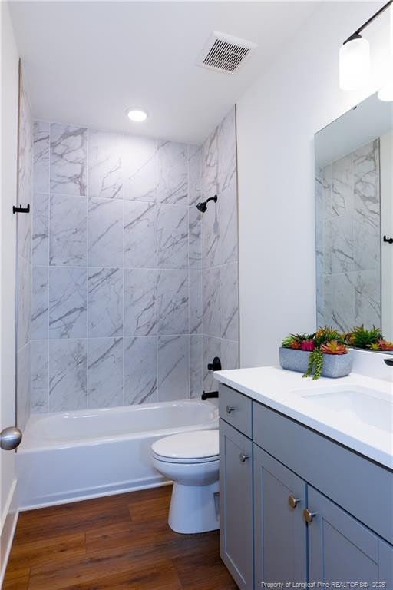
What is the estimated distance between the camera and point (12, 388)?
189 centimetres

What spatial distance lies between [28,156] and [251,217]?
1.64 meters

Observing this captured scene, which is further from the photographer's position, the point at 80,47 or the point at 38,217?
the point at 38,217

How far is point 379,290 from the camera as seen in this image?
138 cm

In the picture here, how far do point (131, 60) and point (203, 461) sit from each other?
2.26 m

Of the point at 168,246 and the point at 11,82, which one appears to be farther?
the point at 168,246

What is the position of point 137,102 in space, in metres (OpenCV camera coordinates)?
(-0.43, -1.37, 2.50)

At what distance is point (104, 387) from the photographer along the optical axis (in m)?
2.90

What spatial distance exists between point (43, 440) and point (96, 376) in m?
0.68

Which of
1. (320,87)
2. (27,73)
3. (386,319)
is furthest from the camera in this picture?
(27,73)

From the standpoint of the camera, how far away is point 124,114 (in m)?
2.67

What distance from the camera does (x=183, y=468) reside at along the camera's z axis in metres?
1.74

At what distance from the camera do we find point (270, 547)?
112 centimetres

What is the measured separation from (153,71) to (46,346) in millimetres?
2091

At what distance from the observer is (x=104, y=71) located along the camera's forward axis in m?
2.15

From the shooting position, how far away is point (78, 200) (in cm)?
285

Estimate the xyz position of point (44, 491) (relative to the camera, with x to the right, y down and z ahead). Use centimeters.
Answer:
(-92, 118, 211)

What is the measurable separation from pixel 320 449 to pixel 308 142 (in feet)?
4.84

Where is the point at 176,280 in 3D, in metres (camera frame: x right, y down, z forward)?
(-0.18, -0.13, 3.14)

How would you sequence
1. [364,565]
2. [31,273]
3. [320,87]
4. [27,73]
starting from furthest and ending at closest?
[31,273] > [27,73] > [320,87] > [364,565]

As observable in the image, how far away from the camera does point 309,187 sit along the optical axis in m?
1.77

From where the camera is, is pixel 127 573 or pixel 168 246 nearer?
pixel 127 573

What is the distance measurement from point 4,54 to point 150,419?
2.59 metres
